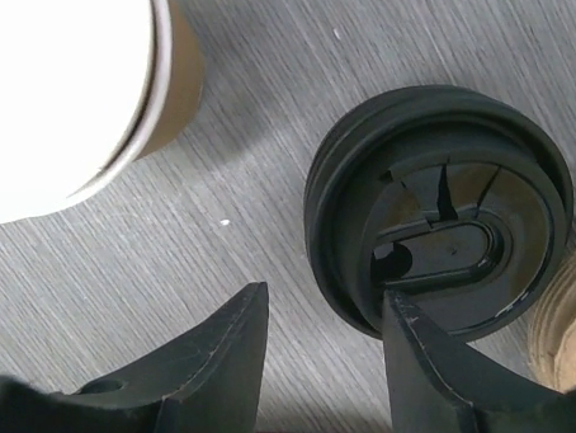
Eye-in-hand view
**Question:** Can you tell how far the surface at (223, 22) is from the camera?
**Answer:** approximately 20.7 cm

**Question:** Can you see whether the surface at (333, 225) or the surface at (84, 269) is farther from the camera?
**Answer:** the surface at (84, 269)

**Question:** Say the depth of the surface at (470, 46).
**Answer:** approximately 20.1 cm

